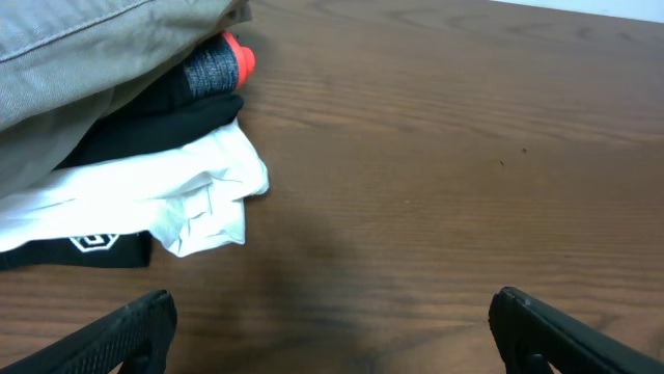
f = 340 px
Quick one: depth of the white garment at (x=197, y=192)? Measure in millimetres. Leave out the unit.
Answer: 211
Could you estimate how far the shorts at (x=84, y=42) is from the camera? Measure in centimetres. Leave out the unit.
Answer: 13.1
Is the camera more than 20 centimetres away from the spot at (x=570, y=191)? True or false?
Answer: true
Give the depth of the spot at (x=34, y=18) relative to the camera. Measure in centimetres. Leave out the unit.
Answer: 12.0
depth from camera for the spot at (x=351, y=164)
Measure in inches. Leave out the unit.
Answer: 11.4
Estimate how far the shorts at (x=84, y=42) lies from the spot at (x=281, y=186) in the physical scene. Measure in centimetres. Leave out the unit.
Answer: 15.5
